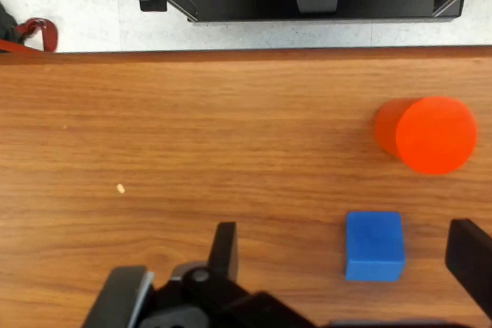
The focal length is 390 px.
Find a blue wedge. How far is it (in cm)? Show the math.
Location: (374, 246)
Opposite edges: (374, 212), (374, 281)
Apparent size = 281 − 212 = 69 px
True size ≈ 3.8 cm
Distance = focal length × true size / apparent size = 390 × 3.8 / 69 = 21.5 cm
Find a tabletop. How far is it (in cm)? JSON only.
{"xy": [257, 121], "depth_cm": 21.6}
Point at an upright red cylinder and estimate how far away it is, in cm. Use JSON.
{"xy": [437, 135], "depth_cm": 14.7}
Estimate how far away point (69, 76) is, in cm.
22.4
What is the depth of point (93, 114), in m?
0.227
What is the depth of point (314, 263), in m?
0.227
